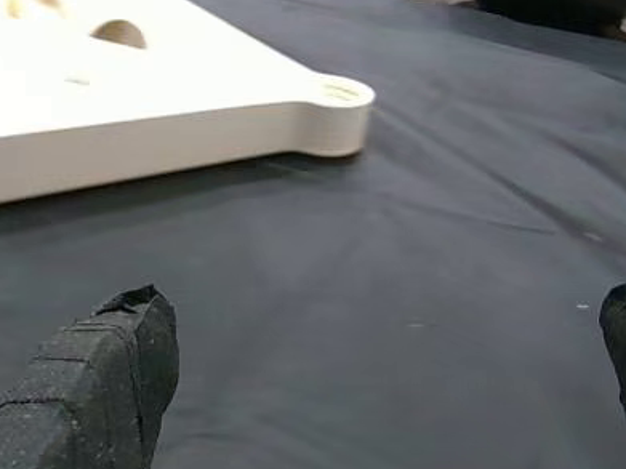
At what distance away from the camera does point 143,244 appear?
0.31 m

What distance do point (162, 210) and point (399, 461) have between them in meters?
0.18

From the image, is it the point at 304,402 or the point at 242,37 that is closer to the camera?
the point at 304,402

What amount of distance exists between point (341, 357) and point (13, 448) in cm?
19.6

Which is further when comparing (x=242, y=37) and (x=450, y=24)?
(x=450, y=24)

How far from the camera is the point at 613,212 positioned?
0.40m

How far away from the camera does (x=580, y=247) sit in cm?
35.5

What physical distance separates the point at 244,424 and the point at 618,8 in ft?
2.59

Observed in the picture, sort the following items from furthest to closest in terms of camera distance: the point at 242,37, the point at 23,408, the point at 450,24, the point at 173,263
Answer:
the point at 450,24, the point at 242,37, the point at 173,263, the point at 23,408

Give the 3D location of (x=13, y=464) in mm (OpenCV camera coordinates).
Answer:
(-29, 22, 63)

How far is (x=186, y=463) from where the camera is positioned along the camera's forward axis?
204 millimetres

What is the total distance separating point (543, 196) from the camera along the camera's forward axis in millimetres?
403

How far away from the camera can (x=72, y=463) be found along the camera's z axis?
0.07 m

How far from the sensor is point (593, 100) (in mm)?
579

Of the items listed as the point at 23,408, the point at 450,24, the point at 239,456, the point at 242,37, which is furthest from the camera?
the point at 450,24

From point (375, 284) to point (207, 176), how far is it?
0.12 m

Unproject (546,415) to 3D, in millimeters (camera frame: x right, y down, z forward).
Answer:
(88, 68, 238)

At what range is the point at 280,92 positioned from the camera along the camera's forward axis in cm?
38.7

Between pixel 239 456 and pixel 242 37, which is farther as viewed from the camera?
pixel 242 37

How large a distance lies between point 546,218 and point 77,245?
0.26m

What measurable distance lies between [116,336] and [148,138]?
0.855 ft

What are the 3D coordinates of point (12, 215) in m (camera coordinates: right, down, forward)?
(-0.143, -0.009, 0.310)

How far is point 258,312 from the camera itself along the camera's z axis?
0.27 m
